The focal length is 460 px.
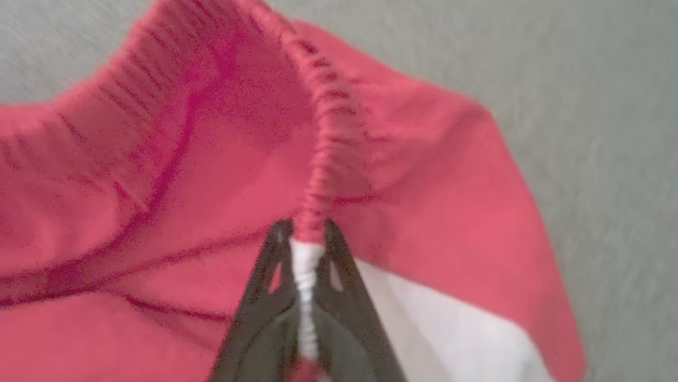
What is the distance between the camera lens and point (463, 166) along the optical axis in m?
0.131

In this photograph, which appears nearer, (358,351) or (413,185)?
(358,351)

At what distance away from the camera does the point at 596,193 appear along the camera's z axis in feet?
0.523

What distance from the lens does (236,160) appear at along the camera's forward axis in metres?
0.140

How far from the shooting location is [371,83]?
0.133 m

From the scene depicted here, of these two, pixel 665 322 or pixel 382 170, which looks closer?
pixel 382 170

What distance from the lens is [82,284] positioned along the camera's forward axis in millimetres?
129

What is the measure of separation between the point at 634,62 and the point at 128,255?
201 mm

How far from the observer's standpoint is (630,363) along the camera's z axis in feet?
0.457

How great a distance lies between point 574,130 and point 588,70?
3.1cm

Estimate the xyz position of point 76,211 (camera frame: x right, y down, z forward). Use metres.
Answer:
(-0.074, 0.006, 0.123)

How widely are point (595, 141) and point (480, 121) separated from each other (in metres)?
0.059

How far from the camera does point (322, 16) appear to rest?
0.176 metres

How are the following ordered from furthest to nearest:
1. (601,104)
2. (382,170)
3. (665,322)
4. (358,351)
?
(601,104)
(665,322)
(382,170)
(358,351)

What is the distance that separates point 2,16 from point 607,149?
9.28 inches

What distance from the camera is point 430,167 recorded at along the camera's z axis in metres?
0.129

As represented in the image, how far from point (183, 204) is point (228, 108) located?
0.033m

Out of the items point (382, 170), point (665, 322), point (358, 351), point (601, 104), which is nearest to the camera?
point (358, 351)

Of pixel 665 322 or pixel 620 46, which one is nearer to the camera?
pixel 665 322

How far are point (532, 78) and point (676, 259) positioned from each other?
0.257 feet

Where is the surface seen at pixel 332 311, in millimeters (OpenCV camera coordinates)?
(-1, 20, 77)

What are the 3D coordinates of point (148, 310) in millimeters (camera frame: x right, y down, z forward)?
(-54, 34, 125)

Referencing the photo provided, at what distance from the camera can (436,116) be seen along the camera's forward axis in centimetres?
13.2
